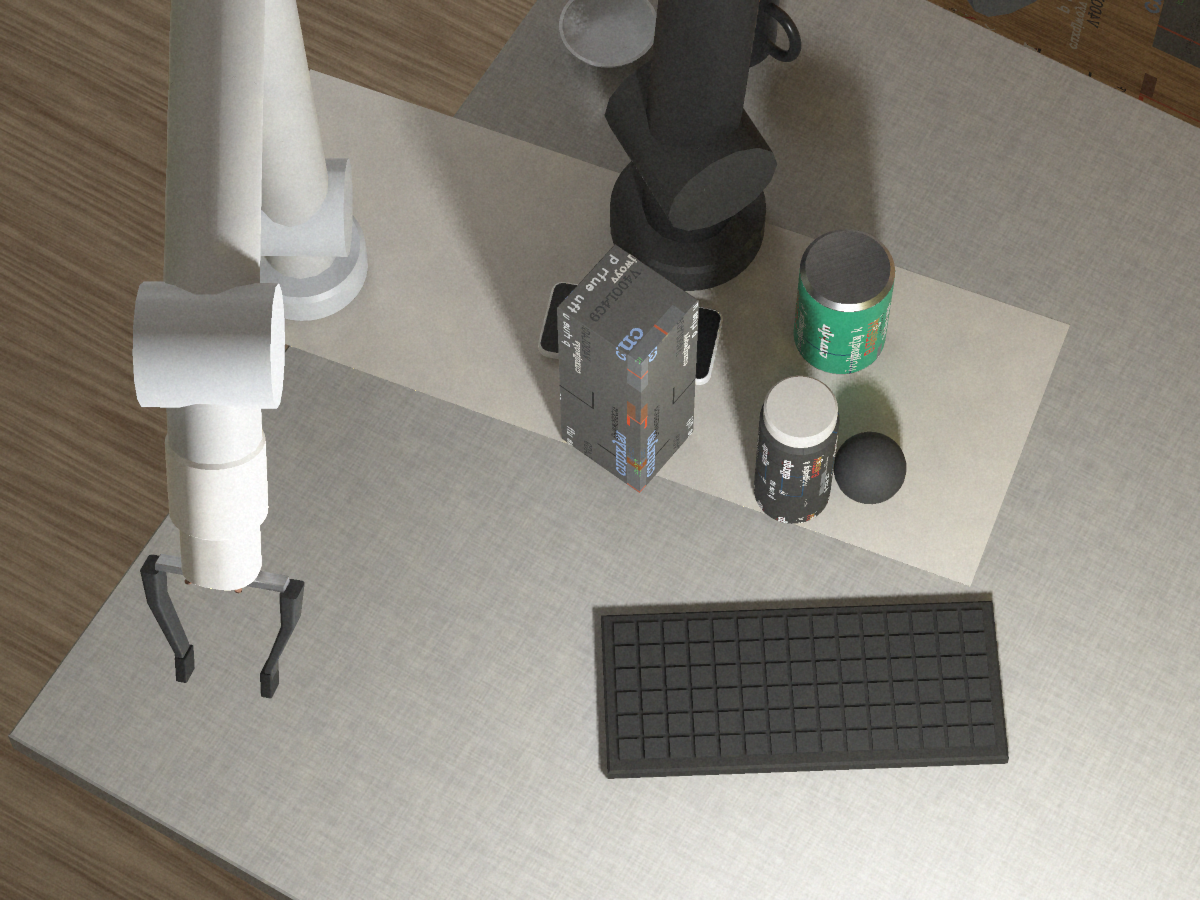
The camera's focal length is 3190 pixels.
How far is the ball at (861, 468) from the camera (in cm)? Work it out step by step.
Physical size ≈ 5.5 cm
Edge pixels: (834, 468), (906, 468)
Size in pixels = 906 - 834 = 72 px
Depth = focal length × physical size / size in pixels = 3190 × 5.5 / 72 = 243.7 cm
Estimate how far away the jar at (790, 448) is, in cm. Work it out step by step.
Physical size ≈ 5.9 cm
Edge pixels: (757, 444), (834, 454)
Size in pixels = √((834 - 757)² + (454 - 444)²) = 78 px
Depth = focal length × physical size / size in pixels = 3190 × 5.9 / 78 = 241.3 cm
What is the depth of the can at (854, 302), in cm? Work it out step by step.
Physical size ≈ 7.2 cm
Edge pixels: (797, 296), (889, 307)
Size in pixels = √((889 - 797)² + (307 - 296)²) = 93 px
Depth = focal length × physical size / size in pixels = 3190 × 7.2 / 93 = 247.0 cm
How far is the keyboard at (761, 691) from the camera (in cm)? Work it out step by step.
Physical size ≈ 30.0 cm
Edge pixels: (604, 697), (1000, 682)
Size in pixels = √((1000 - 604)² + (697 - 682)²) = 396 px
Depth = focal length × physical size / size in pixels = 3190 × 30.0 / 396 = 241.7 cm
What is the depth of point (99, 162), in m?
3.743
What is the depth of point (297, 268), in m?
2.544
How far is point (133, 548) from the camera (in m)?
3.515
